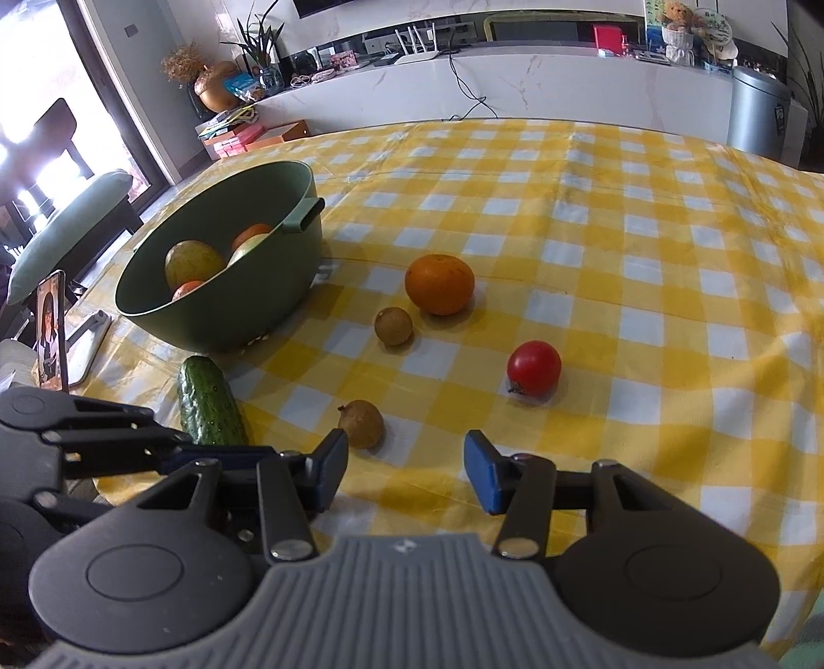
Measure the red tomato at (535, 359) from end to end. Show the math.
True size ≈ 3.0 cm
Endpoints: (528, 395), (539, 340)
Apparent size = √((539 - 528)² + (395 - 340)²) = 56 px
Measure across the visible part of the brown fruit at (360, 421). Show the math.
True size ≈ 2.7 cm
Endpoints: (350, 401), (373, 447)
Apparent size = √((373 - 350)² + (447 - 401)²) = 51 px
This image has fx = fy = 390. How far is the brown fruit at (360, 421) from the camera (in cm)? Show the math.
Distance = focal length × true size / apparent size = 390 × 2.7 / 51 = 20.6 cm
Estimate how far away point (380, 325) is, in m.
0.240
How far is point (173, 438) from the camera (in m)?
0.142
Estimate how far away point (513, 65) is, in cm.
120.8
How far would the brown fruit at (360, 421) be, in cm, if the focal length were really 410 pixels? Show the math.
Distance = focal length × true size / apparent size = 410 × 2.7 / 51 = 21.7 cm
